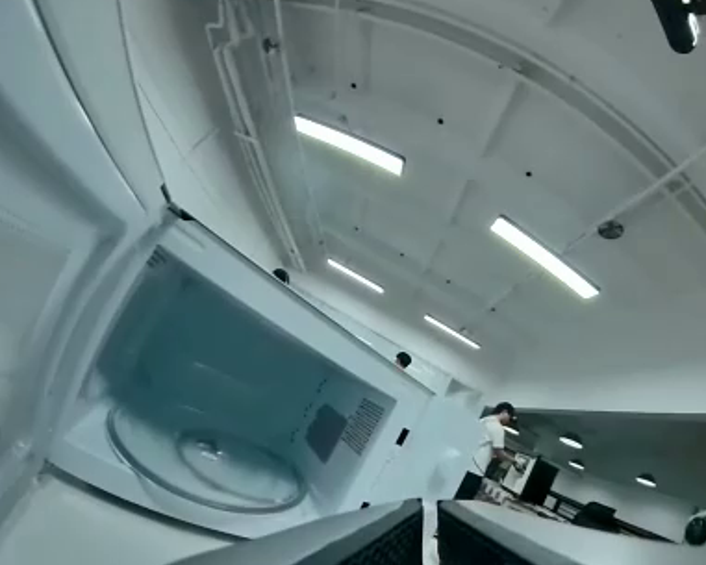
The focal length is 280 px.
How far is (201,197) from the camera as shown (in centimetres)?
356.7

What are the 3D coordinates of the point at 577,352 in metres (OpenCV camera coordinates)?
(2.906, 0.779, 2.827)

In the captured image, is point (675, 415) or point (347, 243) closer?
point (675, 415)

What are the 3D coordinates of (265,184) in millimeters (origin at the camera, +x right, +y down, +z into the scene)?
(-1219, -1381, 4069)

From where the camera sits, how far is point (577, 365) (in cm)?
272.3

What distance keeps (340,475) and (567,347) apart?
409.0 cm

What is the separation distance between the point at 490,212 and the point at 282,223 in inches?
124.24

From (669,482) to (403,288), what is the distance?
5.700m

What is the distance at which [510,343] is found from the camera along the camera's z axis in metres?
4.419

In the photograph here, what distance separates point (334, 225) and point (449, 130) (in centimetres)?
286.0

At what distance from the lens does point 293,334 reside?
0.253 m

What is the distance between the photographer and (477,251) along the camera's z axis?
359.0cm

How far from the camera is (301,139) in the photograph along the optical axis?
3570 millimetres

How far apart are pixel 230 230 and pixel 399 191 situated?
2.453 meters

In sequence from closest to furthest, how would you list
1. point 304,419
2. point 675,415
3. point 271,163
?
1. point 304,419
2. point 675,415
3. point 271,163

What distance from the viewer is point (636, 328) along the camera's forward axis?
2034 mm

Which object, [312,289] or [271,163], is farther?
[312,289]

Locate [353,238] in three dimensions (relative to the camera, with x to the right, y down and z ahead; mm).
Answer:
(-9, -791, 5180)

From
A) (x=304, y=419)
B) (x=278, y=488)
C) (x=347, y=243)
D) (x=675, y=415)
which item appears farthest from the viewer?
(x=347, y=243)

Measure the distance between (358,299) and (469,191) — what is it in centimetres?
321.5

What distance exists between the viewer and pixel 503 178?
259.1cm

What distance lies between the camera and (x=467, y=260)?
384.0cm
